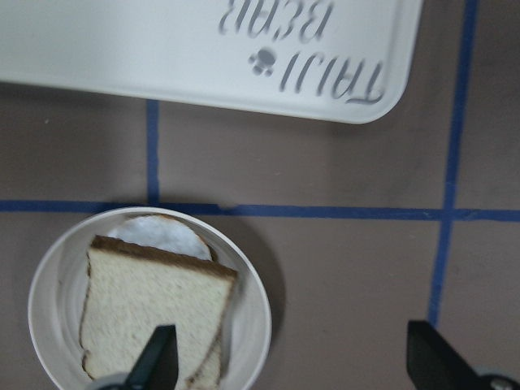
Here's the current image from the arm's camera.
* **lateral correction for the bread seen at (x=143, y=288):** left
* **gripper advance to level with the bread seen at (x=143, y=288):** 12.2 centimetres
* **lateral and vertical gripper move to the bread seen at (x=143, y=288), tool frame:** 10.1 centimetres to the left; 2.6 centimetres down
